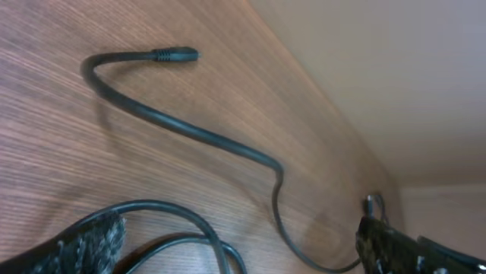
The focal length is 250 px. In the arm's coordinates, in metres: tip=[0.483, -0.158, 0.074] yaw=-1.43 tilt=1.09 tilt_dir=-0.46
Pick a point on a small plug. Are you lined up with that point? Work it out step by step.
Small plug: at (176, 53)
Spot straight below the gripper: (136, 225)
Offset right in the picture ≈ 0.006 m
Offset up in the picture ≈ 0.127 m
Picture right, in the arm's axes = (cos(yaw), sin(yaw)) = (cos(-1.43), sin(-1.43)) = (0.140, -0.990)
Picture up, in the arm's axes = (-sin(yaw), cos(yaw)) = (0.990, 0.140)
Move = offset right × picture right + offset up × picture up = 0.006 × (0.140, -0.990) + 0.127 × (0.990, 0.140) = (0.127, 0.012) m
Target = tip + move = (0.483, -0.158) + (0.127, 0.012) = (0.610, -0.146) m
Length of the move = √(0.127² + 0.012²) = 0.128 m
Lined up (within 0.02 m)? 0.128 ≥ 0.02, so no
